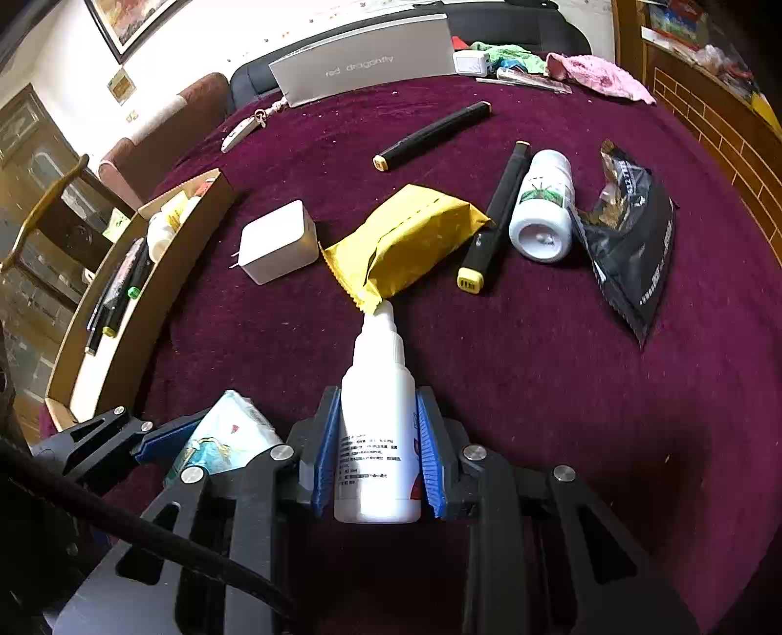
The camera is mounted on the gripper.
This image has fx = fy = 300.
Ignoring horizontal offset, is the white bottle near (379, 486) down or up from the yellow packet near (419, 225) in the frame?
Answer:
Down
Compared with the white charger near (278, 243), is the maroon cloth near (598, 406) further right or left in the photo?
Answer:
Right
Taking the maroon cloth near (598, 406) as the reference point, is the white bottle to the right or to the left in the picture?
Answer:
Left
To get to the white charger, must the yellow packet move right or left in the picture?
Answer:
Left
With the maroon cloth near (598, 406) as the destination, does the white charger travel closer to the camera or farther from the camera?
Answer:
Closer
